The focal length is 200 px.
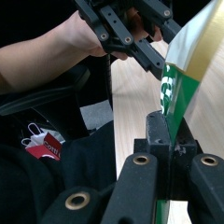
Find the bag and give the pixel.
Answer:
(176, 95)

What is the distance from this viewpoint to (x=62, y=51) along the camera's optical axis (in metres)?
0.351

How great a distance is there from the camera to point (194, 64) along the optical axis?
0.059 meters

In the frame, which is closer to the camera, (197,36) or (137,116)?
(197,36)

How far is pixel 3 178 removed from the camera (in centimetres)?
29.6

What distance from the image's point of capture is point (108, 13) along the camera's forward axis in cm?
19.9

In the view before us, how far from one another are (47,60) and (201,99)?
0.893ft

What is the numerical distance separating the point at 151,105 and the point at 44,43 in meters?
0.211

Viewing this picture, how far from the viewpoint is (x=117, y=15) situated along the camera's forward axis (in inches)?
8.31

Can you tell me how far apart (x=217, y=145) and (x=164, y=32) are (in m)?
0.140

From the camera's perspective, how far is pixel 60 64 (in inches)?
15.06

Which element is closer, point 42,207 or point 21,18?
point 42,207

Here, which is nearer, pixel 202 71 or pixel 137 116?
pixel 202 71

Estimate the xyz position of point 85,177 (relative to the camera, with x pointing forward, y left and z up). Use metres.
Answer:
(0.336, 0.041, -0.106)

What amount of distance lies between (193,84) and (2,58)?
1.448ft

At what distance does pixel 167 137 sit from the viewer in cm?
7.8

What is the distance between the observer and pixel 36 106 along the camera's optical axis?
0.471m

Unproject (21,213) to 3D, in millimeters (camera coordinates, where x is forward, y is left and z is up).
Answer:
(275, 112, -128)
